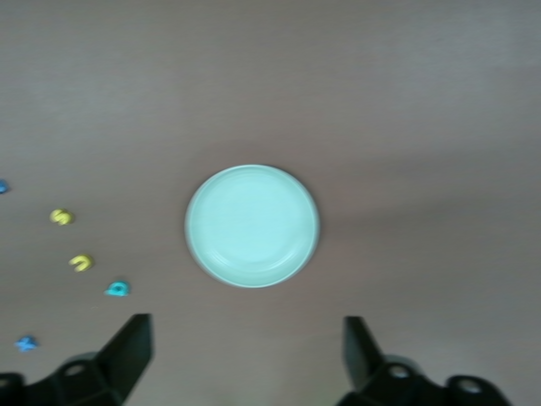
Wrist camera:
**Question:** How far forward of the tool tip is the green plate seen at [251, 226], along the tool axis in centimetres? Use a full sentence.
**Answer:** Moving straight along its axis, the tool tip reaches the level of the green plate seen at [251, 226] after 35.9 centimeters.

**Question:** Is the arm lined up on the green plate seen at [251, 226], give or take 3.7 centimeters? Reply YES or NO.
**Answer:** YES

